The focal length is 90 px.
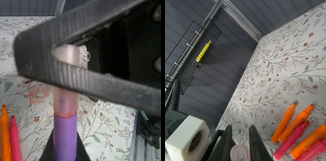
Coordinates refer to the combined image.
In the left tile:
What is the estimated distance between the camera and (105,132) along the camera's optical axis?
270 millimetres

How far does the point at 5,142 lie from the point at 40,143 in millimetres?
64

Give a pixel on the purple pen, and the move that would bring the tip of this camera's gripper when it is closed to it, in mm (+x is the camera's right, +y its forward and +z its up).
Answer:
[65,133], offset (10, -46, 23)

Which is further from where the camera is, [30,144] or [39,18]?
[39,18]

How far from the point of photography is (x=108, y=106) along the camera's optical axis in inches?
13.28

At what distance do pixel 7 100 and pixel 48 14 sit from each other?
67.7cm

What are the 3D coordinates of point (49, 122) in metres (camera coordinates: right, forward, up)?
(-0.075, 0.209, -0.096)

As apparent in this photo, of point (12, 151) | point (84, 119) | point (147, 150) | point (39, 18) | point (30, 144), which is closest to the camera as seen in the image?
point (12, 151)

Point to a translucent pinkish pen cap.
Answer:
(65, 101)

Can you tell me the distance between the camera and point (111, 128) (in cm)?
29.1

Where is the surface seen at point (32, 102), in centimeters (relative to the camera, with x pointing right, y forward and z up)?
(-12.1, 20.8, -5.2)

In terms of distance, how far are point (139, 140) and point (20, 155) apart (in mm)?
329

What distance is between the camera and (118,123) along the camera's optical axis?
31.3 cm

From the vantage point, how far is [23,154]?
154 millimetres

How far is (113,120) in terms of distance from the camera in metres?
0.311

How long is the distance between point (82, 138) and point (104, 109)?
0.418ft

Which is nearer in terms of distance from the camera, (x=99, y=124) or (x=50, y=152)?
(x=50, y=152)

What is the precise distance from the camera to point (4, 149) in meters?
0.134

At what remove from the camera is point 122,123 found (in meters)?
0.324
